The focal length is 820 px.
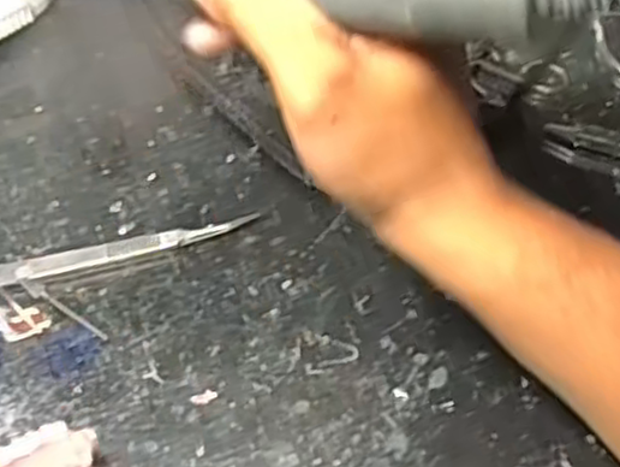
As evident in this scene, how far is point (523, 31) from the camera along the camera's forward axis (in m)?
0.21

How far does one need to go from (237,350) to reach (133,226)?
0.299 ft

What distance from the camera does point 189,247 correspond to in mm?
398

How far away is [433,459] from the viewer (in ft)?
1.05

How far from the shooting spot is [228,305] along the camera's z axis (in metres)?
0.38

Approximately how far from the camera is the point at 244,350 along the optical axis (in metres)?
0.36

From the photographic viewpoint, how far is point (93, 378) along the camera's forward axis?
0.36 m

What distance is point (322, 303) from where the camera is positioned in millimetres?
372

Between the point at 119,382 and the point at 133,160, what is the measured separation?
0.13 metres

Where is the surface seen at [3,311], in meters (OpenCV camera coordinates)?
(-0.126, 0.031, 0.374)

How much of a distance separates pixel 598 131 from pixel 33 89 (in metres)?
0.32

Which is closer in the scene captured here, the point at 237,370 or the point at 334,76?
the point at 334,76

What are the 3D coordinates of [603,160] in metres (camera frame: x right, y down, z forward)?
(0.158, -0.038, 0.421)

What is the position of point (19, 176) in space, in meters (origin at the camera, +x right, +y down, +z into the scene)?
(-0.142, -0.030, 0.437)

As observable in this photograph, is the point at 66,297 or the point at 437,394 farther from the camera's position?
the point at 66,297

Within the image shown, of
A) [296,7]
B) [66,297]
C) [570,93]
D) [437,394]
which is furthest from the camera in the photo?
[570,93]

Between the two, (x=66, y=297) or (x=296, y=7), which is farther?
(x=66, y=297)

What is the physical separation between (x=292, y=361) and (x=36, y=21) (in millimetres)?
298

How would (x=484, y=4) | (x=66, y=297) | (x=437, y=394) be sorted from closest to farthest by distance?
1. (x=484, y=4)
2. (x=437, y=394)
3. (x=66, y=297)

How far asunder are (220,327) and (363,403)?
0.235 feet

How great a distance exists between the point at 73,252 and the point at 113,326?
48 millimetres

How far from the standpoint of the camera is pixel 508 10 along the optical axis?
0.20m

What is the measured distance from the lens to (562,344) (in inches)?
10.18
